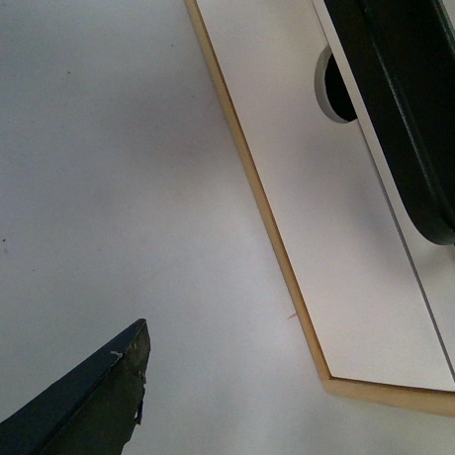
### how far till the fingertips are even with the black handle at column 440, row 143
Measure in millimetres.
approx. 65mm

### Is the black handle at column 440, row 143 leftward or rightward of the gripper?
right

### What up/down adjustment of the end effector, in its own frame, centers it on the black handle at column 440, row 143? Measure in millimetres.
30mm up

